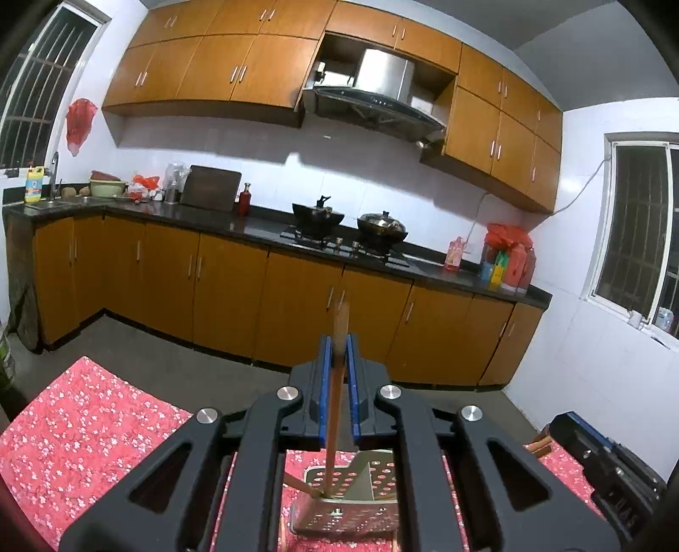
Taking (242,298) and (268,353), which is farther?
(268,353)

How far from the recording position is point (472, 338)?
1490 mm

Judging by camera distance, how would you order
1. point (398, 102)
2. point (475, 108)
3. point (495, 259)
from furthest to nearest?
point (495, 259) → point (475, 108) → point (398, 102)

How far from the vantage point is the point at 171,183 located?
1503 mm

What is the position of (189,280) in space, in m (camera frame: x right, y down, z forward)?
(-0.801, 0.021, 1.245)

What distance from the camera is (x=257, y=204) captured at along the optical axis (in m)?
1.71

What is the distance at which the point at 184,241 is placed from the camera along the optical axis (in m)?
1.19

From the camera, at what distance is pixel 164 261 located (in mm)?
1203

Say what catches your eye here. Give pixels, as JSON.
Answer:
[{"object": "red floral tablecloth", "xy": [85, 433]}, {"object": "perforated metal utensil holder", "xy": [352, 505]}, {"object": "wooden chopstick", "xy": [335, 408]}]

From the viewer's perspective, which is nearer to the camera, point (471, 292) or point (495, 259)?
point (471, 292)

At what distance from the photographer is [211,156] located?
1594 mm

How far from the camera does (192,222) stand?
1.19m

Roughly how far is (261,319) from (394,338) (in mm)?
743

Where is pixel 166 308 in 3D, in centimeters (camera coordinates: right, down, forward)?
(-100.3, 18.9, 128.1)

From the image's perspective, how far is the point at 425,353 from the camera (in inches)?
58.64

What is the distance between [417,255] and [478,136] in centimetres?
97.8

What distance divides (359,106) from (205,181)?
1137mm

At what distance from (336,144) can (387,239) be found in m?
0.77
